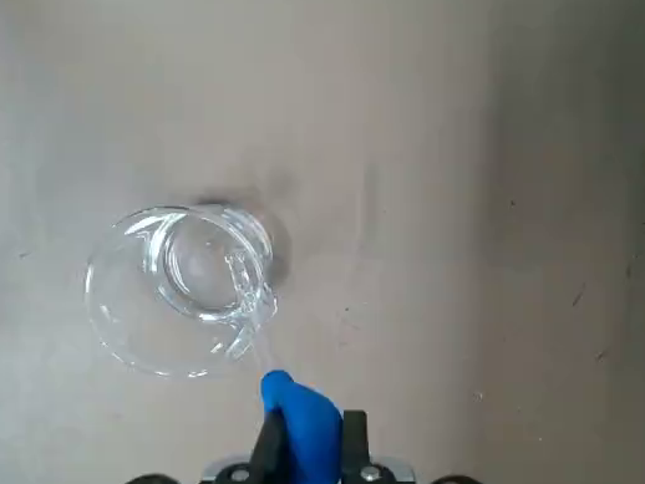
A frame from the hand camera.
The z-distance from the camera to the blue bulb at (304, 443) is 13.5cm.
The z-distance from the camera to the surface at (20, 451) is 37.9cm.
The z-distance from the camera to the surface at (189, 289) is 36.9cm.
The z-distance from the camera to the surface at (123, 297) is 36.9cm.
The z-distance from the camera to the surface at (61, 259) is 36.4cm.
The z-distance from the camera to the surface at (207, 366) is 37.9cm.
